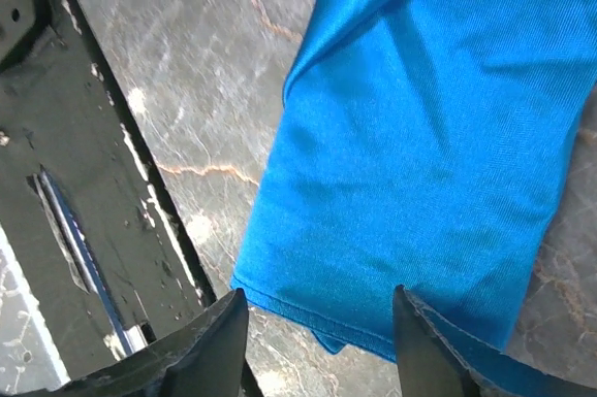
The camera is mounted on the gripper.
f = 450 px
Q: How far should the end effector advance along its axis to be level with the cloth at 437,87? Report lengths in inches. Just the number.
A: 2.0
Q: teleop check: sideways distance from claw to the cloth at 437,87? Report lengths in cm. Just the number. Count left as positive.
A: -3.9
